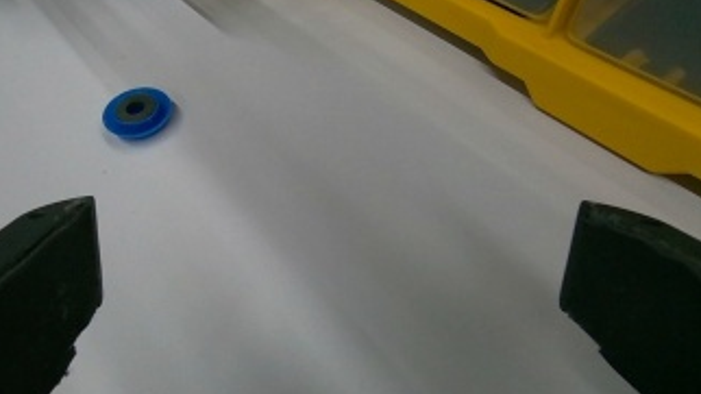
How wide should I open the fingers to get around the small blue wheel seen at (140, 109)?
2.9 cm.
